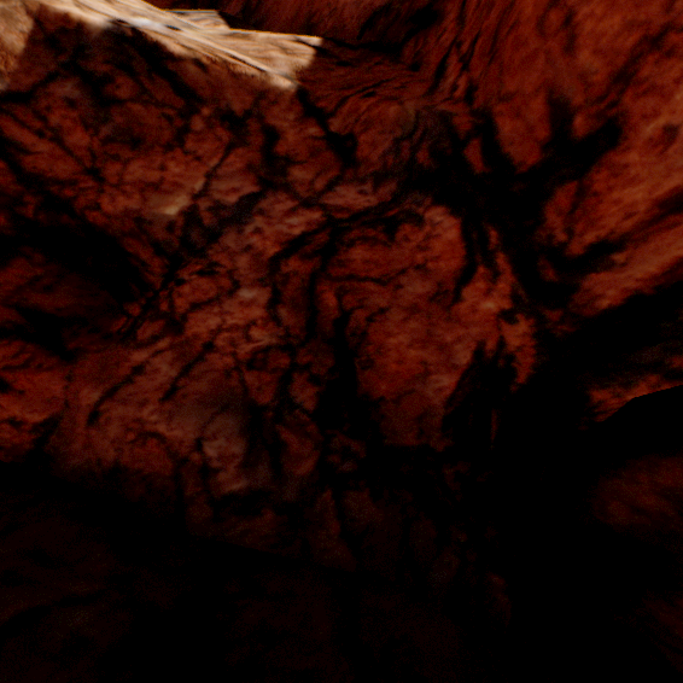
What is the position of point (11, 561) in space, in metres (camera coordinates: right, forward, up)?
(-2.86, 3.39, -1.92)

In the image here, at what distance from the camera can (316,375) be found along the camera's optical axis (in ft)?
16.4

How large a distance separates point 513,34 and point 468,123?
0.87 meters

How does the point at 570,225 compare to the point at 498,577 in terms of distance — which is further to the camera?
the point at 498,577

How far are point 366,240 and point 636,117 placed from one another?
2.90 m

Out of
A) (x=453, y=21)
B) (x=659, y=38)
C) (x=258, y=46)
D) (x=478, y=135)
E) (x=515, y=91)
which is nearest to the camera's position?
(x=659, y=38)

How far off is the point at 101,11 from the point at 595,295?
7.02 meters

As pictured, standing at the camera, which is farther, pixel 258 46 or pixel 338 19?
pixel 338 19

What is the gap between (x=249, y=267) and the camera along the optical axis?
16.1ft

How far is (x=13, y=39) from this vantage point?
4.63 metres

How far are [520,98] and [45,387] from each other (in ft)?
20.5

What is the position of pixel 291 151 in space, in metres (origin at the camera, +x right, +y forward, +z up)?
(-0.65, 5.23, 2.50)

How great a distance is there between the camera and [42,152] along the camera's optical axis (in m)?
4.75

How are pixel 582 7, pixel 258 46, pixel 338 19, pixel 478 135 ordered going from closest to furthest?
1. pixel 582 7
2. pixel 478 135
3. pixel 258 46
4. pixel 338 19

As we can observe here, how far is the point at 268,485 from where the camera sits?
14.7ft

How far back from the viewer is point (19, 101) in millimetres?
4683

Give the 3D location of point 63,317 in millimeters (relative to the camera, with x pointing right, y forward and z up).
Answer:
(-3674, 5250, 300)

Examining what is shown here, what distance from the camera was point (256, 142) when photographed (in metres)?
5.19

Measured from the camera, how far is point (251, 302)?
481cm

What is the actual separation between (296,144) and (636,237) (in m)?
4.12

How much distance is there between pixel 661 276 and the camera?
363cm

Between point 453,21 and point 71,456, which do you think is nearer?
point 71,456

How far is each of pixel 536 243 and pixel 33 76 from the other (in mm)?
6155
